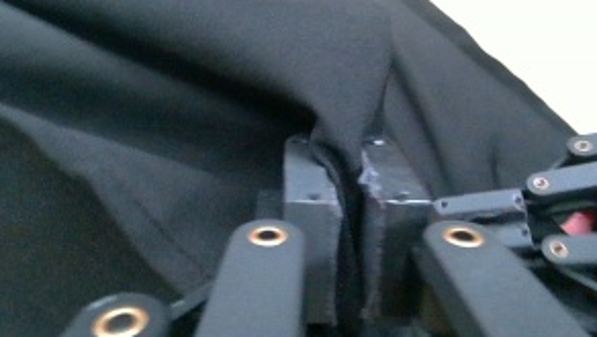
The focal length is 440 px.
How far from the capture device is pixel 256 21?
0.479 feet

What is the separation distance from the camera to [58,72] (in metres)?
0.154

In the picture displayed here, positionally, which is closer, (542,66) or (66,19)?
(66,19)

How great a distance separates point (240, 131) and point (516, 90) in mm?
183

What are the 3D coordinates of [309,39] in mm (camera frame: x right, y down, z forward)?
(4, -41, 142)

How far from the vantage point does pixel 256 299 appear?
6.2 centimetres

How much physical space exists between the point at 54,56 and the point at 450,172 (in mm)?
182

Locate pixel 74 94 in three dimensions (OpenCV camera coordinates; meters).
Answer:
(-0.081, -0.027, 0.158)

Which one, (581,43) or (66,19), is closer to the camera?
(66,19)

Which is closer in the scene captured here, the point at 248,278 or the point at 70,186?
the point at 248,278

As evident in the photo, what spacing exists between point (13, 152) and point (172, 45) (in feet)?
0.199

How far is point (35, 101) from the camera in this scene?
0.513ft

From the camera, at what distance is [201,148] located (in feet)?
0.541

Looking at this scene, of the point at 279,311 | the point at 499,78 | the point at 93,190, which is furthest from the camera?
the point at 499,78

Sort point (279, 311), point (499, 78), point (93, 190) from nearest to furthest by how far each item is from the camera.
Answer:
point (279, 311) → point (93, 190) → point (499, 78)

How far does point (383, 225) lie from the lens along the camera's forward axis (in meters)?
0.080

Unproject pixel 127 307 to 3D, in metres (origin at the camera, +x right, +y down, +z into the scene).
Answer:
(-0.023, 0.019, 0.060)

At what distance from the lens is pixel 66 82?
156mm

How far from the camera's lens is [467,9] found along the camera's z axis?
30.9 centimetres

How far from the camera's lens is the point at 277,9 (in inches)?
5.84

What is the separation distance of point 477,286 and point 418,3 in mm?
248

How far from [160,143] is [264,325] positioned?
11.8 cm
